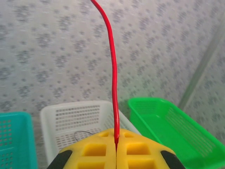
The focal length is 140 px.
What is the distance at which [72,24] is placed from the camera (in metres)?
0.45

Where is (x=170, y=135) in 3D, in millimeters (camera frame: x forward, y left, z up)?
(621, -256, -229)

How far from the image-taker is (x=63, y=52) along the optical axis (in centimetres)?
48.5

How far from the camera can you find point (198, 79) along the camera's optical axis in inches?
30.39

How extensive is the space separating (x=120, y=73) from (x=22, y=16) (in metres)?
0.39

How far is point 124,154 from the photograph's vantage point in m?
0.06

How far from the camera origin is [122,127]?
0.48 meters

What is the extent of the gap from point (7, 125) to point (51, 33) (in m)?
0.30

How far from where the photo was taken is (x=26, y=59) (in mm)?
451

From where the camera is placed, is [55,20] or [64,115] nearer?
[55,20]

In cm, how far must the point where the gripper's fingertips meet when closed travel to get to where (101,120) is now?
48.4

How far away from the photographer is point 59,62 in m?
0.49

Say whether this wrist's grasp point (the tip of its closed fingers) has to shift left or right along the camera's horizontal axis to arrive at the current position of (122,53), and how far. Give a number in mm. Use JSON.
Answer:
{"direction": "right", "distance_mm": 33}

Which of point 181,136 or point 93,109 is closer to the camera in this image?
point 93,109

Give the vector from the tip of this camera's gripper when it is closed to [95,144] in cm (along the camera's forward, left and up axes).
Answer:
(-2.3, 1.1, 0.5)

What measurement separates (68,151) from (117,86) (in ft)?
1.89

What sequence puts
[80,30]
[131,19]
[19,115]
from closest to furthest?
1. [19,115]
2. [80,30]
3. [131,19]

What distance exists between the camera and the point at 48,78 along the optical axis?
507mm

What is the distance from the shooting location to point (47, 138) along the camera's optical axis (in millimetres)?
336

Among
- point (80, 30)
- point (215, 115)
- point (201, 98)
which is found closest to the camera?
point (80, 30)

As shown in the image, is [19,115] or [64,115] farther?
[64,115]

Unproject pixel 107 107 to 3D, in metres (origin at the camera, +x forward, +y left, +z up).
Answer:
(0.549, 0.027, -0.091)

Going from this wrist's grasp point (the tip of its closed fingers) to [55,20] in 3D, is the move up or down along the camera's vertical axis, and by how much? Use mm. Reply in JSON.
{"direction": "up", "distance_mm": 237}

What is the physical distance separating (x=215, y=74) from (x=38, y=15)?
0.82 m

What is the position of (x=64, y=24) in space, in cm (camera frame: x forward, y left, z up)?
(44.6, 16.1, 19.6)

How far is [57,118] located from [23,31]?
0.962 feet

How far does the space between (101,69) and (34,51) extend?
24.5 cm
